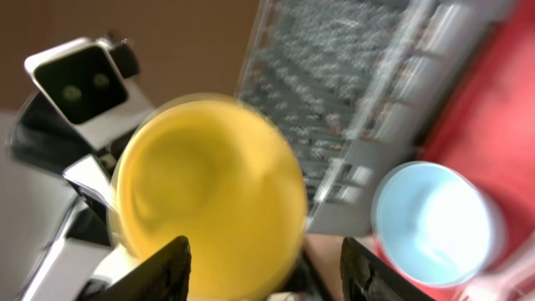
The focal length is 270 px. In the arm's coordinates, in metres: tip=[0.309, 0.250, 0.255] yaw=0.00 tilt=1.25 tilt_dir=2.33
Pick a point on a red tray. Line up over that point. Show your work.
Red tray: pixel (481, 141)
Going straight down, the gripper lands: right of the image
Error right in the image ≈ -0.043 m
Error up in the image ≈ 0.101 m
Image right, in the arm's axes = (cos(yaw), sin(yaw)) = (cos(0.00), sin(0.00)) = (1.000, 0.000)
Image up, in the arm's axes = (-sin(yaw), cos(yaw)) = (0.000, 1.000)
Move = error right × image right + error up × image up = -0.043 × (1.000, 0.000) + 0.101 × (0.000, 1.000) = (-0.043, 0.101) m
Goal = tip + move = (0.309, 0.250) + (-0.043, 0.101) = (0.266, 0.351) m
Distance to move = √((-0.043)² + 0.101²) = 0.110 m
Lined up already (within 0.02 m)? 0.110 ≥ 0.02, so no
